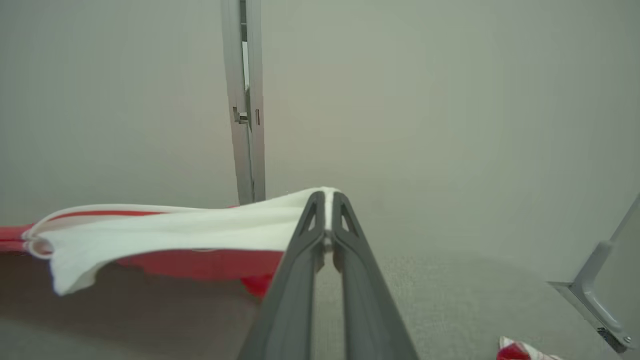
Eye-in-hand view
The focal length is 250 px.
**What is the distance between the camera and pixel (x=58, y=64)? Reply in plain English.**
The z-distance from the camera to pixel (x=58, y=64) is 538 mm.

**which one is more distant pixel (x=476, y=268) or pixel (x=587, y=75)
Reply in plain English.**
Measured from the camera, the farther of pixel (x=476, y=268) and pixel (x=587, y=75) is pixel (x=587, y=75).

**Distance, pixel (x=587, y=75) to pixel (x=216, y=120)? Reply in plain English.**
Between pixel (x=587, y=75) and pixel (x=216, y=120), the distance is 820 mm.

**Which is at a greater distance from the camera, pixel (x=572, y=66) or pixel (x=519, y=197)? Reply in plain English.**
Given pixel (x=572, y=66) and pixel (x=519, y=197), the farther one from the lens is pixel (x=519, y=197).

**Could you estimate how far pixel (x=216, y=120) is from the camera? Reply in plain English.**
Measured from the camera, pixel (x=216, y=120) is 577 mm away.

